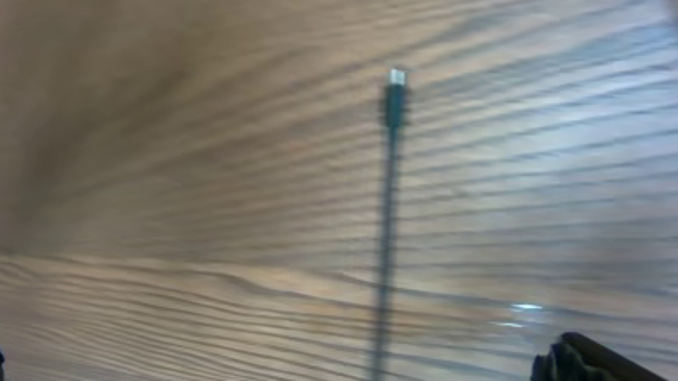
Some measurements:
Tell me if pixel (174, 332) is beyond 20 inches from the camera.
A) No
B) Yes
A

Need depth of pixel (602, 339) from the camera.
A) 6.4 inches
B) 9.3 inches
B

Pixel (626, 187) is it farther from camera than pixel (247, 110)?
A) No
B) Yes
A

